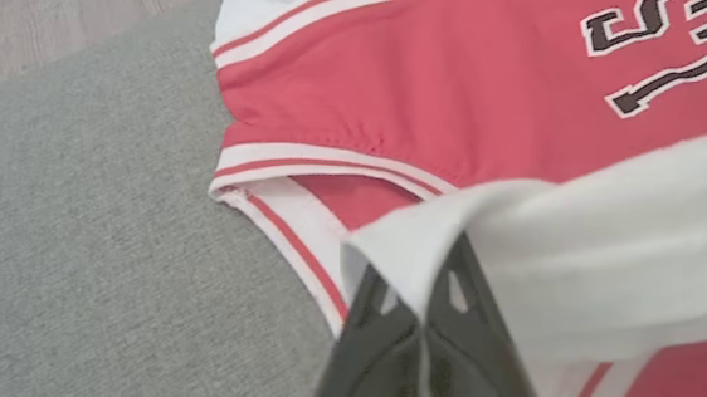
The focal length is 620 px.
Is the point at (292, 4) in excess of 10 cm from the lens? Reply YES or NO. YES
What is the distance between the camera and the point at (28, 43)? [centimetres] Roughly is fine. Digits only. 96
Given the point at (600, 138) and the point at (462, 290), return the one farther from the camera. point at (600, 138)
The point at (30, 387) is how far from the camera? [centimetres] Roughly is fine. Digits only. 21
